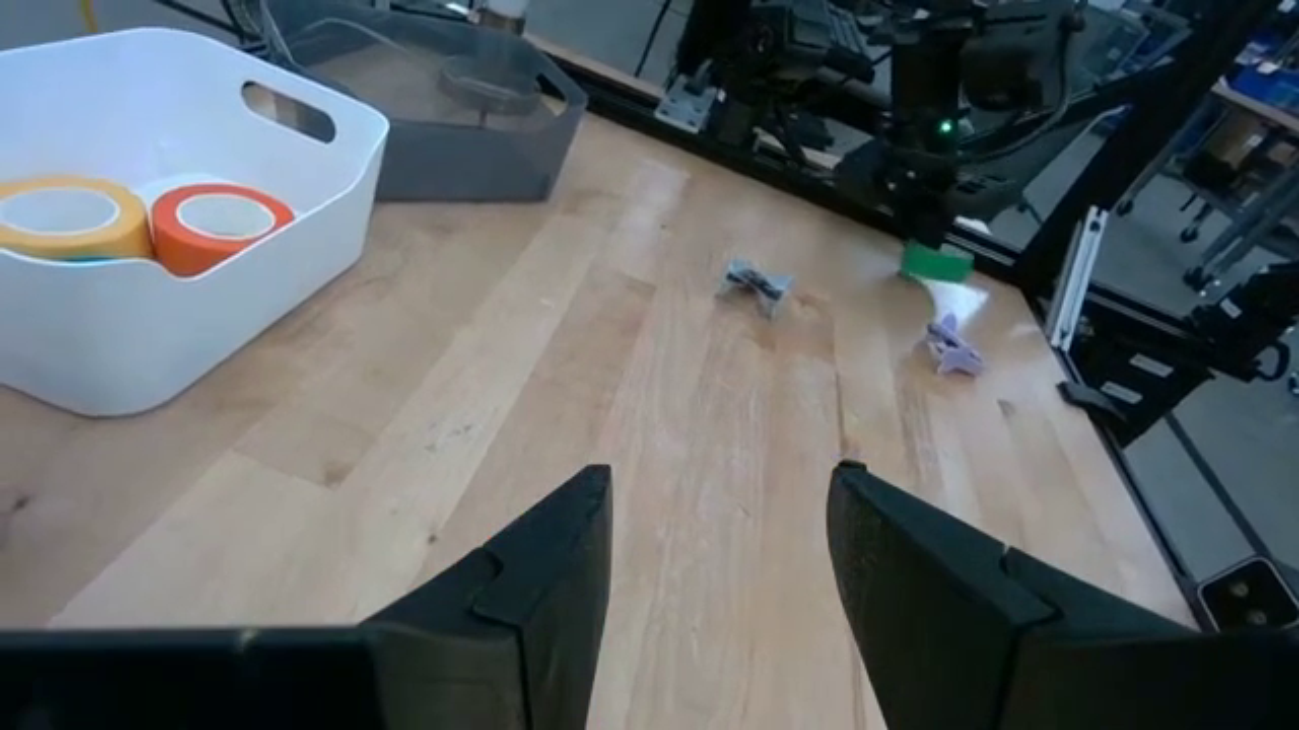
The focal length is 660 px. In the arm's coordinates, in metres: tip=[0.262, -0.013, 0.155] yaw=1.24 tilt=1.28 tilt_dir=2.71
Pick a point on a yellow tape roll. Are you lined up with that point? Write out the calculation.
Yellow tape roll: at (74, 215)
Spot straight below the gripper: below the image
Error right in the image ≈ -0.243 m
Error up in the image ≈ 0.198 m
Image right, in the arm's axes = (cos(yaw), sin(yaw)) = (cos(1.24), sin(1.24)) = (0.325, 0.946)
Image up, in the arm's axes = (-sin(yaw), cos(yaw)) = (-0.946, 0.325)
Move = error right × image right + error up × image up = -0.243 × (0.325, 0.946) + 0.198 × (-0.946, 0.325) = (-0.266, -0.166) m
New position = tip + move = (0.262, -0.013) + (-0.266, -0.166) = (-0.004, -0.179) m
Length of the move = √((-0.266)² + (-0.166)²) = 0.314 m
Lined up (within 0.02 m)? 0.314 ≥ 0.02, so no
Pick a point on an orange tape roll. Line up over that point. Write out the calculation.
Orange tape roll: at (214, 215)
Spot straight below the gripper: below the image
Error right in the image ≈ -0.201 m
Error up in the image ≈ 0.228 m
Image right, in the arm's axes = (cos(yaw), sin(yaw)) = (cos(1.24), sin(1.24)) = (0.325, 0.946)
Image up, in the arm's axes = (-sin(yaw), cos(yaw)) = (-0.946, 0.325)
Move = error right × image right + error up × image up = -0.201 × (0.325, 0.946) + 0.228 × (-0.946, 0.325) = (-0.281, -0.116) m
New position = tip + move = (0.262, -0.013) + (-0.281, -0.116) = (-0.019, -0.129) m
Length of the move = √((-0.281)² + (-0.116)²) = 0.304 m
Lined up before the move (within 0.02 m)? 0.304 ≥ 0.02, so no
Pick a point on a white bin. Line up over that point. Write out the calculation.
White bin: at (128, 112)
Spot straight below the gripper: below the image
Error right in the image ≈ -0.267 m
Error up in the image ≈ 0.277 m
Image right, in the arm's axes = (cos(yaw), sin(yaw)) = (cos(1.24), sin(1.24)) = (0.325, 0.946)
Image up, in the arm's axes = (-sin(yaw), cos(yaw)) = (-0.946, 0.325)
Move = error right × image right + error up × image up = -0.267 × (0.325, 0.946) + 0.277 × (-0.946, 0.325) = (-0.349, -0.163) m
New position = tip + move = (0.262, -0.013) + (-0.349, -0.163) = (-0.087, -0.176) m
Length of the move = √((-0.349)² + (-0.163)²) = 0.385 m
Lined up before the move (within 0.02 m)? 0.385 ≥ 0.02, so no
